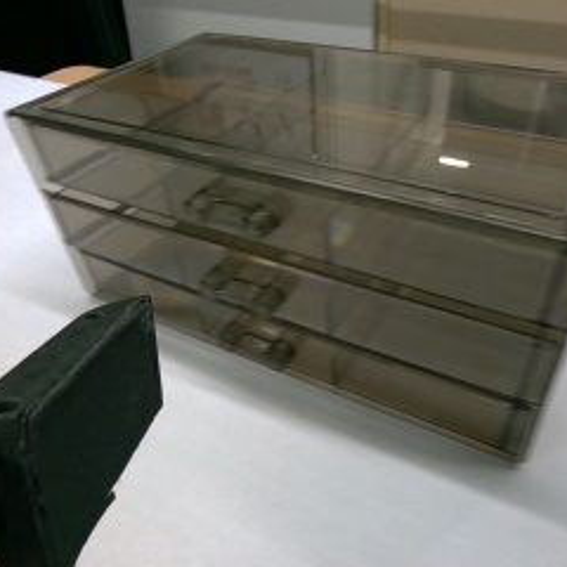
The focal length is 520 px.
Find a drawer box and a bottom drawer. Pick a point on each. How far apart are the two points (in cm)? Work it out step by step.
Drawer box: pixel (343, 199), depth ~ 16.1 cm
Bottom drawer: pixel (483, 419), depth ~ 19.2 cm
Offset across the image ~ 9.3 cm
Depth offset = 19.2 - 16.1 = 3.1 cm
Distance = sqrt(offset across the image**2 + depth offset**2) = sqrt(9.3**2 + 3.1**2) = 9.8 cm
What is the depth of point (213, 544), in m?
0.18
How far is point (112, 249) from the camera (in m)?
0.24
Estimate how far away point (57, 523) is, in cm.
6.5
